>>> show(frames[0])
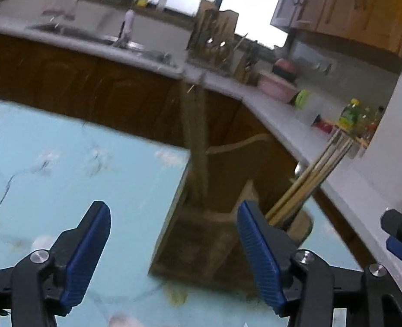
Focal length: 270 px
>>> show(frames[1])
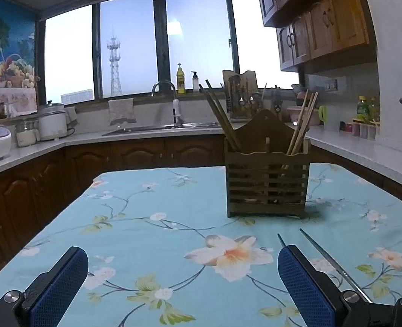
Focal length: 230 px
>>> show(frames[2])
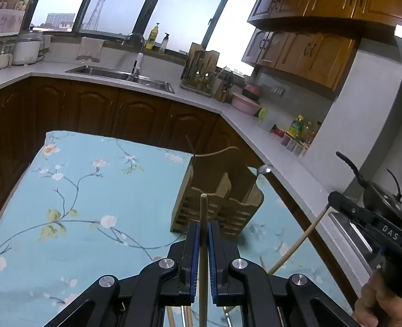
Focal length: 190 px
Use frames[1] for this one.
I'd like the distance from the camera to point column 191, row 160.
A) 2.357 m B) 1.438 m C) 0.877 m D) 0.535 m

B)

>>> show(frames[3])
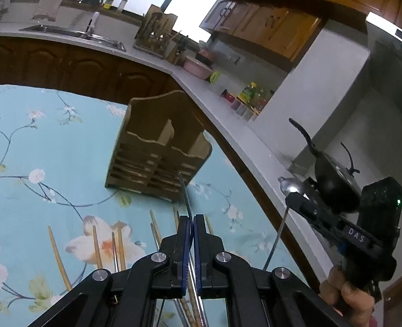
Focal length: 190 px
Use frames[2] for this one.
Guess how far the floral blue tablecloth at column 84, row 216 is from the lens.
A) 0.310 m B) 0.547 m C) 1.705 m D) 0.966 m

A)

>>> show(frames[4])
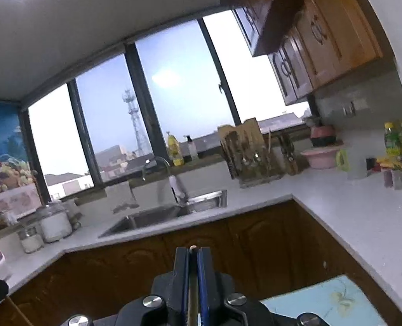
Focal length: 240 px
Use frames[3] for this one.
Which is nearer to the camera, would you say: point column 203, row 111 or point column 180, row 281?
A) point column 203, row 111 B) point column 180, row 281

B)

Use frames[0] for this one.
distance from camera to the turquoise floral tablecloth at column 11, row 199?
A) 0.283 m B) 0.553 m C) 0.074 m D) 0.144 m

A)

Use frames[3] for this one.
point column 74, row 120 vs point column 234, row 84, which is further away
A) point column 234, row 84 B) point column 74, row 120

A)

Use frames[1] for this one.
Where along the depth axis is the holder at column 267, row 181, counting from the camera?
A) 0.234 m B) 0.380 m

B)

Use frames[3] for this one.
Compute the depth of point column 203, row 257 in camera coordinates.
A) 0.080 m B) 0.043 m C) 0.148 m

A)

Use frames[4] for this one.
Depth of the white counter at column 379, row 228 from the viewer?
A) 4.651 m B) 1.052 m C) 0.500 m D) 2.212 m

C)

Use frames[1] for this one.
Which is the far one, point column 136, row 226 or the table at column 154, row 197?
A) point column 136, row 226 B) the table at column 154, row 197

B)

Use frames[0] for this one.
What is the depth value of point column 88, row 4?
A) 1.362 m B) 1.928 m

A)

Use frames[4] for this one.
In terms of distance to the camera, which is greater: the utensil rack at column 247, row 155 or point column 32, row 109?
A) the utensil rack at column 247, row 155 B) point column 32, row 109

B)

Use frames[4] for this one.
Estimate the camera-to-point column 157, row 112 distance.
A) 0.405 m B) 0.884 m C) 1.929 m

C)

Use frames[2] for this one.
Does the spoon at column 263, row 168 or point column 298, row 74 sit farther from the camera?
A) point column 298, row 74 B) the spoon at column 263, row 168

A)

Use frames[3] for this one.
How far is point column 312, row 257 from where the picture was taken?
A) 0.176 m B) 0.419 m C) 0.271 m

B)

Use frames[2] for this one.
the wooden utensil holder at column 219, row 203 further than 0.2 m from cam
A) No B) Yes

B)

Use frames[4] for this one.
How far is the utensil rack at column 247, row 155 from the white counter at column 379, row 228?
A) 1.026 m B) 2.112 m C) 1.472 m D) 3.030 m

A)

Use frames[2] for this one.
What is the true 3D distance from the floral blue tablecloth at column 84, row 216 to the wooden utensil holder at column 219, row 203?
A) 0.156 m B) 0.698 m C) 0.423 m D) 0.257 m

D)

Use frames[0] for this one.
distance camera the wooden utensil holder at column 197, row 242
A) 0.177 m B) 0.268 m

B)

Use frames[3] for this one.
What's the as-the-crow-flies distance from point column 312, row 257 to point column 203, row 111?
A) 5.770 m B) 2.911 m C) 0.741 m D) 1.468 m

C)

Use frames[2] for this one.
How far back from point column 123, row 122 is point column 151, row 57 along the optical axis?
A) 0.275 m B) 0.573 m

A)

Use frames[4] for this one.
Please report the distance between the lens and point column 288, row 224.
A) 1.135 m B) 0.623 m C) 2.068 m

A)

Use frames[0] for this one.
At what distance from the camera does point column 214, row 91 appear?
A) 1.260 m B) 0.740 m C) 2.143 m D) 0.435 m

A)

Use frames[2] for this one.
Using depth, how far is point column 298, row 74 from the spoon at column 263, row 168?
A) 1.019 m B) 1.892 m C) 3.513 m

A)

